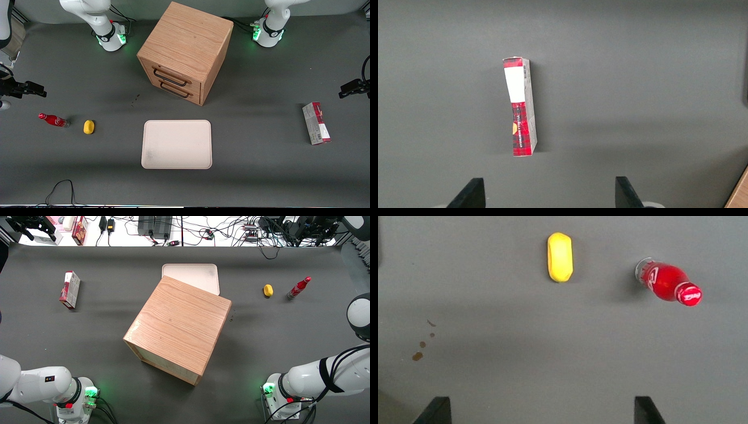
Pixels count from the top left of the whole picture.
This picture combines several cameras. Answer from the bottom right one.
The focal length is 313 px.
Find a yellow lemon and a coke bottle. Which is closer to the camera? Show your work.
Yellow lemon: at (561, 256), depth: about 50.3 cm
Coke bottle: at (665, 282), depth: about 42.6 cm
Compare the depths: 42.6 < 50.3
Answer: coke bottle
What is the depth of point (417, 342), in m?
0.577
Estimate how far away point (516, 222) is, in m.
0.532
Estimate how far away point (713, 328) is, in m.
0.583
